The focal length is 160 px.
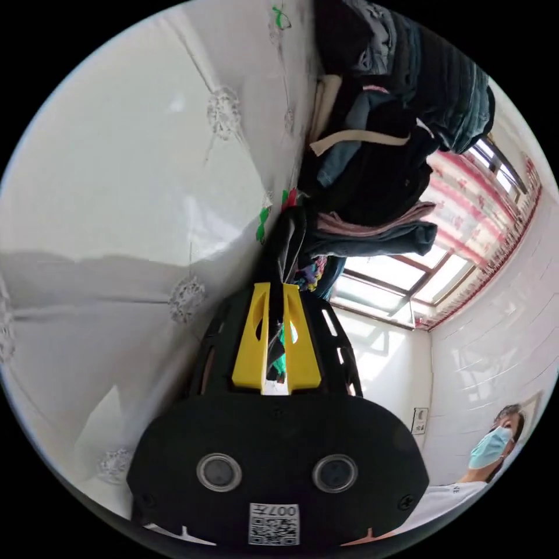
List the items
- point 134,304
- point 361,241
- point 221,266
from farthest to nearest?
point 361,241 → point 221,266 → point 134,304

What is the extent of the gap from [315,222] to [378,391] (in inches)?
105.44

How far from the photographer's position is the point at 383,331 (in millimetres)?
2365

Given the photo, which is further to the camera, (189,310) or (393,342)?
(393,342)

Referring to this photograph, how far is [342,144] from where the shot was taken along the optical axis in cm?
24.6

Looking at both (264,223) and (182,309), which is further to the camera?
(264,223)

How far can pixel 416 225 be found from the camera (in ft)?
0.919

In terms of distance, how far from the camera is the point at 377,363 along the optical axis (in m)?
2.118

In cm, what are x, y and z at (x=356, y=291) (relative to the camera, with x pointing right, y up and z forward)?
(134.3, -13.6, 271.4)

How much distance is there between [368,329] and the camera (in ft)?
7.909

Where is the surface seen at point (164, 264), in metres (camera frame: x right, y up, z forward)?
(-0.066, 0.011, 0.079)

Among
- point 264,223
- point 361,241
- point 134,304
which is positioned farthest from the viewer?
point 361,241

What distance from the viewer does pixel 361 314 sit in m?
2.404

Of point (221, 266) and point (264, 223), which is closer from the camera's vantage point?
point (221, 266)

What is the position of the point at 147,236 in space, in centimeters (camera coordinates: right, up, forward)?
(-6.5, 2.3, 6.3)

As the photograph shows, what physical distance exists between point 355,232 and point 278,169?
0.271 m

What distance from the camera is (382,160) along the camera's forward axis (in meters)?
0.238

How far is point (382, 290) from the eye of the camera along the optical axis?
2546 millimetres

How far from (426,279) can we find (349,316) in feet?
4.754

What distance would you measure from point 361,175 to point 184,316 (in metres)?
0.392

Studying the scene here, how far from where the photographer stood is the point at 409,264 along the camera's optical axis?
6.664 feet

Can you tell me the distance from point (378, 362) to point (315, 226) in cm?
261.0

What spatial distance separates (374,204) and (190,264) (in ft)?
1.256
